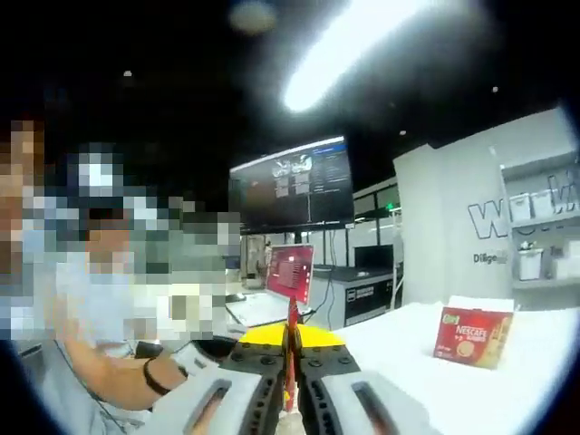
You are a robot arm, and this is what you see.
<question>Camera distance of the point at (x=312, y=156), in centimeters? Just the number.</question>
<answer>70.8</answer>
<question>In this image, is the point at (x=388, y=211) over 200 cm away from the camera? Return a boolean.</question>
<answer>true</answer>
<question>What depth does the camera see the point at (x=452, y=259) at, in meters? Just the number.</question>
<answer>1.857</answer>
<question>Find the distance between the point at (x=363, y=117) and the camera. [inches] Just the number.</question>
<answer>73.8</answer>
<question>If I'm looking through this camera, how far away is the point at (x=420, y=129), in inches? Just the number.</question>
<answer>72.3</answer>
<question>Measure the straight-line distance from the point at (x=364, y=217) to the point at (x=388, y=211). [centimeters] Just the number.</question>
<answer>67.4</answer>
